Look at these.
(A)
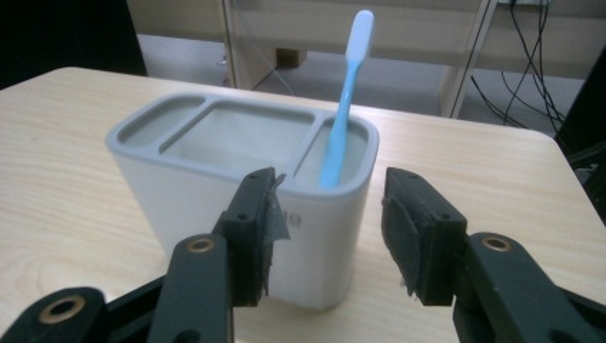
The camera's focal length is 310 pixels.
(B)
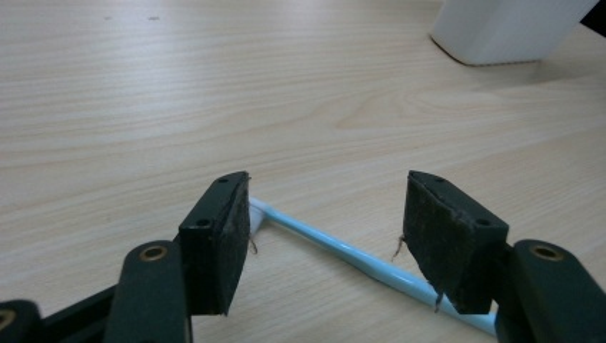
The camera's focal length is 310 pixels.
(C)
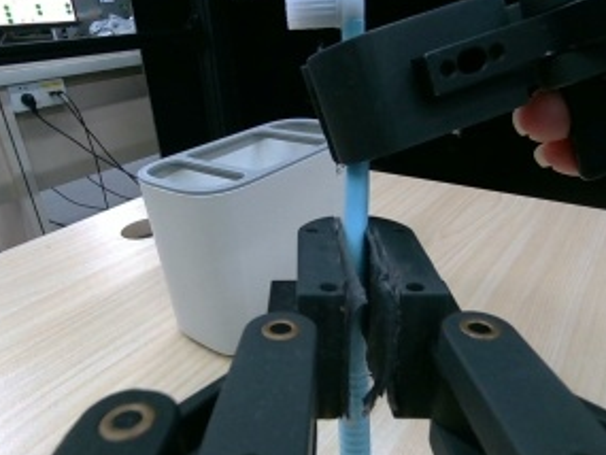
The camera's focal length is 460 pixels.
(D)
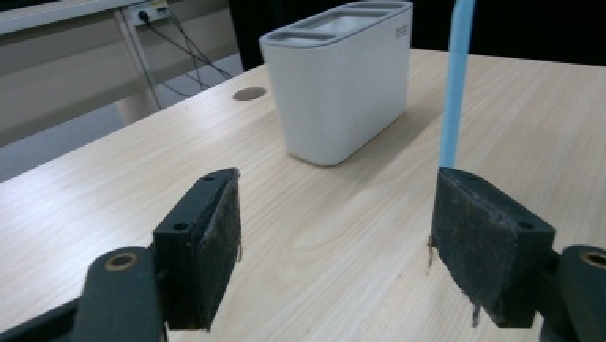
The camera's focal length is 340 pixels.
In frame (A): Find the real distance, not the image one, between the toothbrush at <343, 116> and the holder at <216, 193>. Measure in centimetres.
8.3
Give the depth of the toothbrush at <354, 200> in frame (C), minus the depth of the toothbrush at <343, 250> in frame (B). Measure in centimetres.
-4.9
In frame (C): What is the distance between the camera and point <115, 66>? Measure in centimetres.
147.3
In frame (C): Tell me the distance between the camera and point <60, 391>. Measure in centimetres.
27.0
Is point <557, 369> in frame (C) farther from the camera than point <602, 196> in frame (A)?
no
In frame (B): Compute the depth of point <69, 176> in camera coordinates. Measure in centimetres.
14.8
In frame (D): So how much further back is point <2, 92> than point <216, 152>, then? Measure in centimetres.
79.8
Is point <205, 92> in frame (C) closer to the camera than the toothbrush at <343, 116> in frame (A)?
no
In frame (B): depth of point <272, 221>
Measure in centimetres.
15.7
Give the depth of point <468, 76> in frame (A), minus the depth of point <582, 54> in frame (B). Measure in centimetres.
95.8
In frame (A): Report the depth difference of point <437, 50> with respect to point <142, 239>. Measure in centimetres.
107.9
